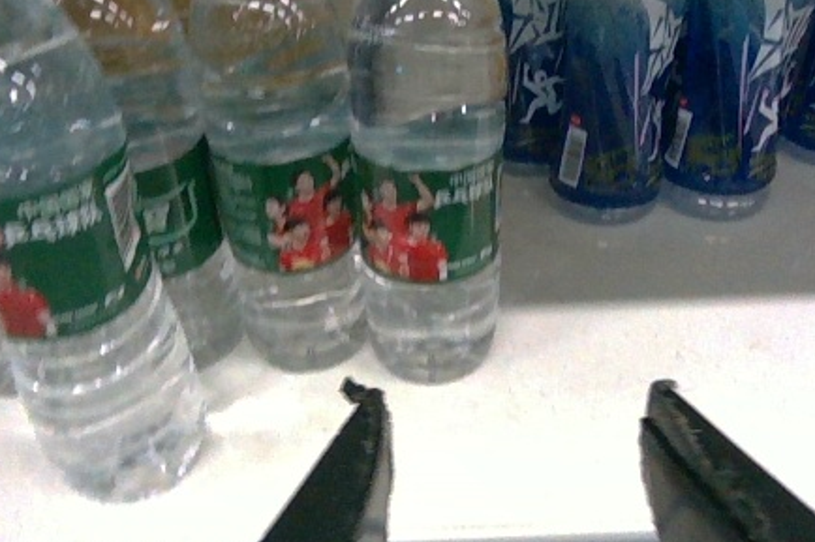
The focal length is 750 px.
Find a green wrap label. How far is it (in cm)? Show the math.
Location: (430, 224)
Opposite edges: (364, 219), (499, 218)
Size in the image = sqrt((499 - 364)^2 + (219 - 218)^2) = 135 px
Physical size ≈ 5.5 cm
Distance = focal length * physical size / size in the image = 750 * 5.5 / 135 = 30.6 cm
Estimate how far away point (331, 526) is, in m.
0.074
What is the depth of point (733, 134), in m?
0.429
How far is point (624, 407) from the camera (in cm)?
33.6
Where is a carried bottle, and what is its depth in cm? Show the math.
Location: (427, 38)
Opposite edges: (352, 112), (504, 112)
Size in the image = 504 - 352 = 152 px
Physical size ≈ 5.8 cm
Distance = focal length * physical size / size in the image = 750 * 5.8 / 152 = 28.6 cm
